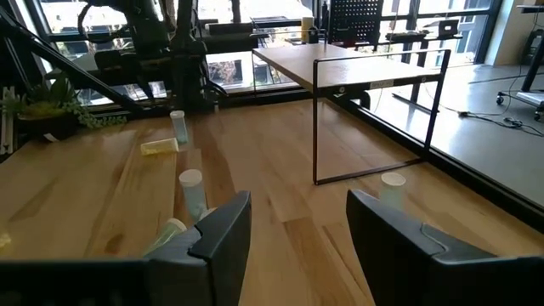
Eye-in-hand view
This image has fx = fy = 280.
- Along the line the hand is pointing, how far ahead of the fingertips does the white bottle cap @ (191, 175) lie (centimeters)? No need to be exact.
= 21
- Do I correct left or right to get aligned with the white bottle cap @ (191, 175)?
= left
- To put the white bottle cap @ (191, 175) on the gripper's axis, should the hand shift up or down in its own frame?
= down
